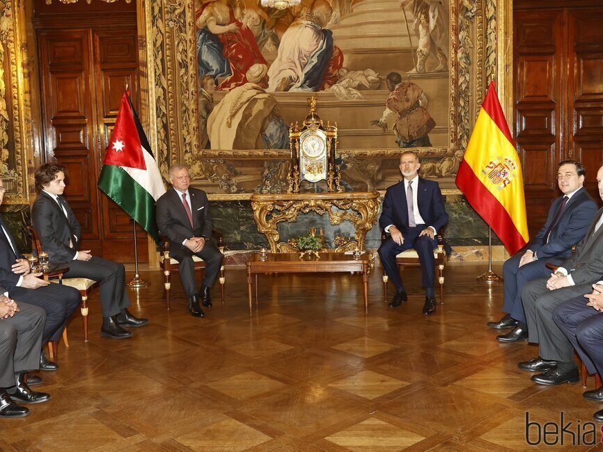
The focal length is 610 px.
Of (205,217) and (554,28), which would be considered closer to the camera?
(205,217)

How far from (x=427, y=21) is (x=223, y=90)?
113 inches

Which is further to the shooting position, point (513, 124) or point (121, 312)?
point (513, 124)

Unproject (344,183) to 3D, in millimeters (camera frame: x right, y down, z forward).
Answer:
(588, -579, 8261)

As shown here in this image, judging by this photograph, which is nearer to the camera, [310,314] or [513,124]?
[310,314]

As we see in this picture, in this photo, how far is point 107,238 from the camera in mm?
8619

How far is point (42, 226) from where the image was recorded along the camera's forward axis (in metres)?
4.98

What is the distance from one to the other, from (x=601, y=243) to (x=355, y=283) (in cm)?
353

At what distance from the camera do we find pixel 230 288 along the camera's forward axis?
704cm

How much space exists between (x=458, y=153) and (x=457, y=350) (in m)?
4.21

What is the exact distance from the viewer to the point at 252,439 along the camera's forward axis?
3.13 meters

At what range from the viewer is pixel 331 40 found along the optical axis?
8137 mm

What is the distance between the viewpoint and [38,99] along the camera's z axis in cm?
826

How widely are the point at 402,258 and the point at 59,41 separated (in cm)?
564

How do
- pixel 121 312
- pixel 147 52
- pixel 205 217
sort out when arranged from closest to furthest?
pixel 121 312, pixel 205 217, pixel 147 52

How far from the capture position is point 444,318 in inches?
216

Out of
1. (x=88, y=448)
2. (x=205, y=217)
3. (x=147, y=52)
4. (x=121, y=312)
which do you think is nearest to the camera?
(x=88, y=448)

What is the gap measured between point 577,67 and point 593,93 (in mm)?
417

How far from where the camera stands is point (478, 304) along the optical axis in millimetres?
5953

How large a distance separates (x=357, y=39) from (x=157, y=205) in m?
3.67

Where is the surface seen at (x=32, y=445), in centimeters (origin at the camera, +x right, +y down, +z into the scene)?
(-139, 113, 315)

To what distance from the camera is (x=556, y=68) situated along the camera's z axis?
8.23 m

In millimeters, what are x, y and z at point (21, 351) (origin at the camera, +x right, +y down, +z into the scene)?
(-1729, 776, 3770)
